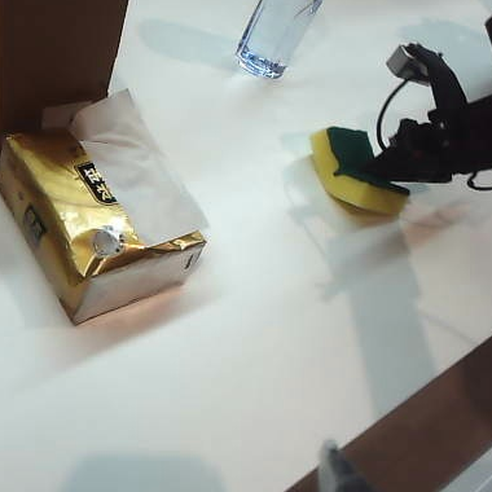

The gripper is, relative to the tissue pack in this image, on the right.
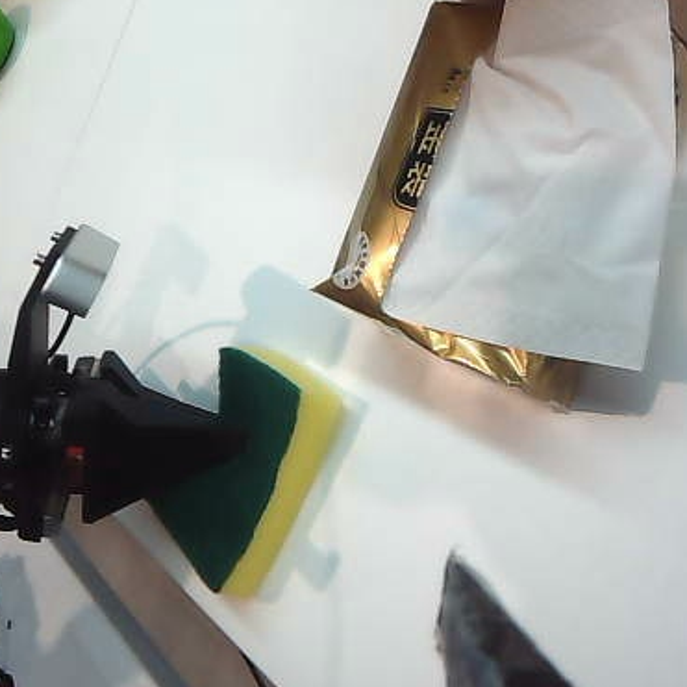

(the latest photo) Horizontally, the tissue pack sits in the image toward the right.
